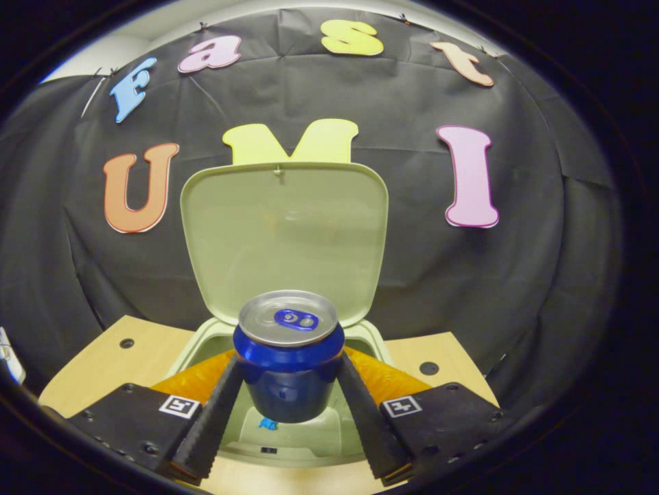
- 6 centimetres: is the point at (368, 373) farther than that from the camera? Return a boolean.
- true
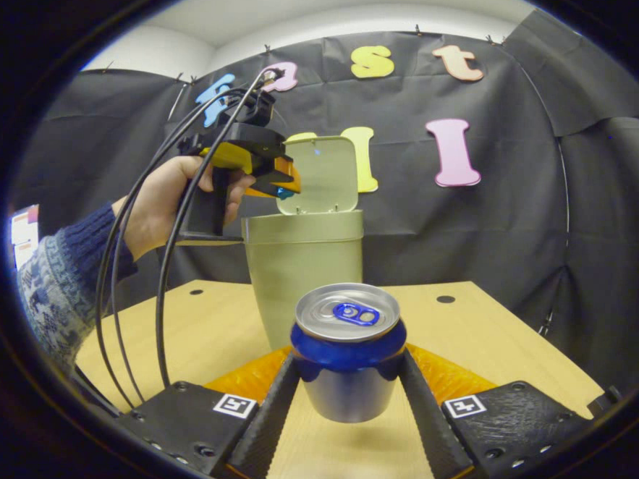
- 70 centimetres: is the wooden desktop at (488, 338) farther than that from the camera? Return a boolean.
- false
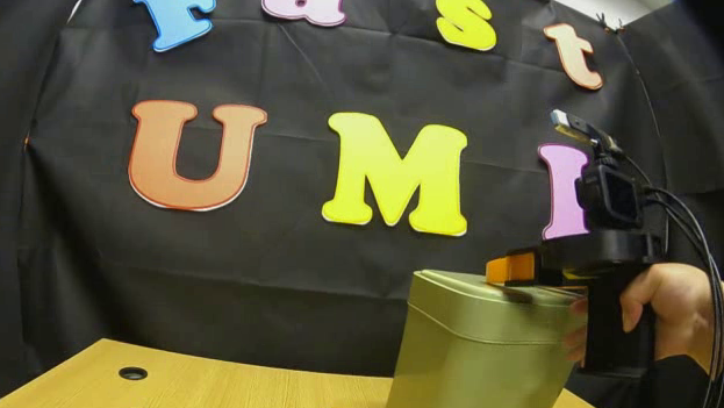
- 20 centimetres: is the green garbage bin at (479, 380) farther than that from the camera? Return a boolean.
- true
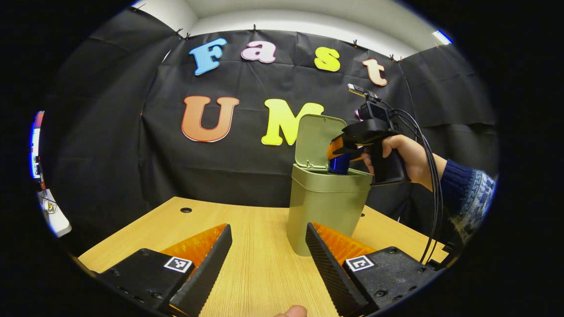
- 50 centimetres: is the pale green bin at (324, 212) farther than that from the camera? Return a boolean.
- false
